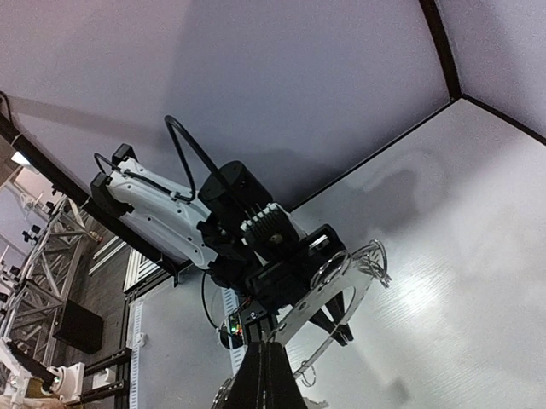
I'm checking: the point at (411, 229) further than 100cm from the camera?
No.
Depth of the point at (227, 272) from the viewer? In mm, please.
566mm.
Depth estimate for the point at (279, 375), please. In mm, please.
70mm.
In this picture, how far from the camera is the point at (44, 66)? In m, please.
0.472m.
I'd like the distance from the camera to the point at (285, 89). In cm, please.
63.1cm.
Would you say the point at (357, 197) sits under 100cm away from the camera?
Yes.
